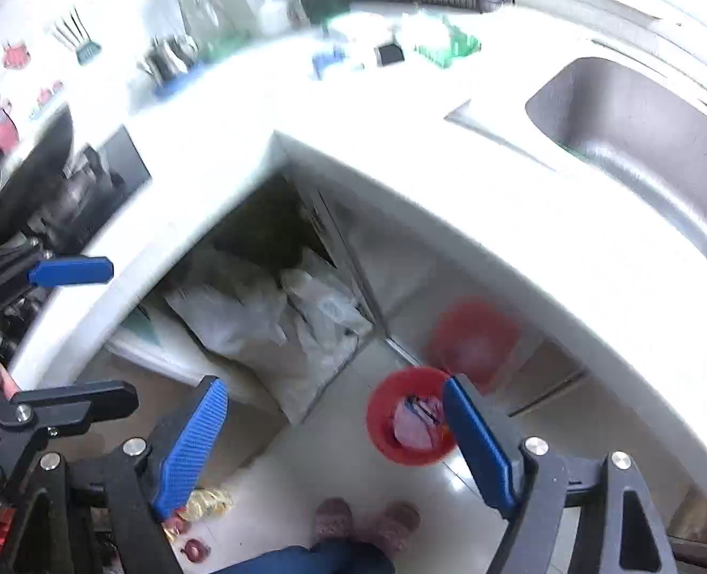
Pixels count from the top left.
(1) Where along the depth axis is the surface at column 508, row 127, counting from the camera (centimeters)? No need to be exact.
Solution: It's roughly 22 cm from the lens.
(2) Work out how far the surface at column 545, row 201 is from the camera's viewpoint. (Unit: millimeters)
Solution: I'd say 183 mm.
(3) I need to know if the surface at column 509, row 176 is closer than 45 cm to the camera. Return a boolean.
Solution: true
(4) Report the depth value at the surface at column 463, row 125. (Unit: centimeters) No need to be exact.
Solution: About 23 cm from the camera.
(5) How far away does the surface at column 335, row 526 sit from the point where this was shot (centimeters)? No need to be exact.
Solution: Around 70 cm.
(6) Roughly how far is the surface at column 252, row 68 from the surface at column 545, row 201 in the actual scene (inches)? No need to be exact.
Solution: That's roughly 19 in.
